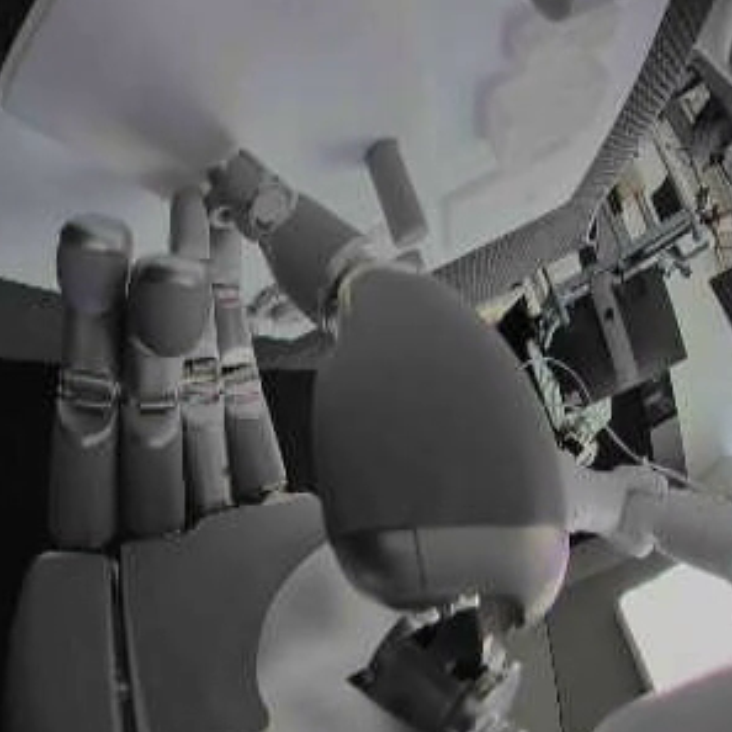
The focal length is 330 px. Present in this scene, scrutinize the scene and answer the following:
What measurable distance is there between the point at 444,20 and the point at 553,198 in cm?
29.1

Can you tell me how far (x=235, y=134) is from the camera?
9.4cm

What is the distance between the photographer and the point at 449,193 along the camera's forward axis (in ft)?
0.718

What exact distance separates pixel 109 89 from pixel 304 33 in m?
0.058

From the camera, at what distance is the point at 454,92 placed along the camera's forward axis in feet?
0.425

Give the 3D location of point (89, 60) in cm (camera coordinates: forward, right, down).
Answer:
(4.6, -6.6, -6.1)

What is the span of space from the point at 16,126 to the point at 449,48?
163 mm

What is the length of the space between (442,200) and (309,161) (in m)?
0.131

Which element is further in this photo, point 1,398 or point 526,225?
point 526,225

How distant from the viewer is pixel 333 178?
14.1cm

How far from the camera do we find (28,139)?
5.8 cm

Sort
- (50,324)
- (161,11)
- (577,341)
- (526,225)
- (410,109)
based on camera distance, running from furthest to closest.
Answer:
(577,341), (526,225), (50,324), (410,109), (161,11)

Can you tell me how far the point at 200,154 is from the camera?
0.093 meters

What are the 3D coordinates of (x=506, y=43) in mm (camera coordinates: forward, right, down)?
(111, 68, -107)

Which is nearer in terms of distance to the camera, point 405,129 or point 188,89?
point 188,89

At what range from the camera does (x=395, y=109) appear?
0.393 ft

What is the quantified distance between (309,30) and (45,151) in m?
0.100

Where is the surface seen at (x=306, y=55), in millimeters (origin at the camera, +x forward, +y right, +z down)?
(80, -15, -76)

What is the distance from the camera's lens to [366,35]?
0.084 metres

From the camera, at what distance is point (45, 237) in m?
0.099

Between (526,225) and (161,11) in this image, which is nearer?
(161,11)

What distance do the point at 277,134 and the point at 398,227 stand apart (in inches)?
2.14

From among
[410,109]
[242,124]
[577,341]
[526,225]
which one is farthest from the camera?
[577,341]
